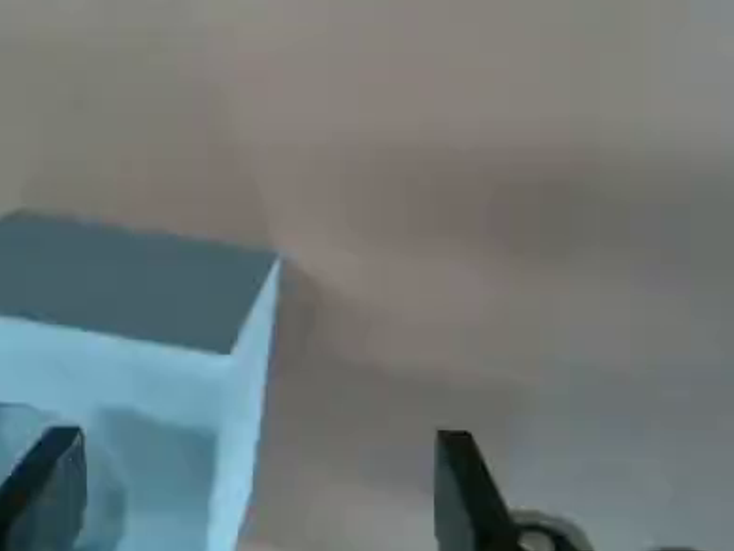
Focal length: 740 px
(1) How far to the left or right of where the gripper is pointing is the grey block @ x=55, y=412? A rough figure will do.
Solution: Probably 5 centimeters left.
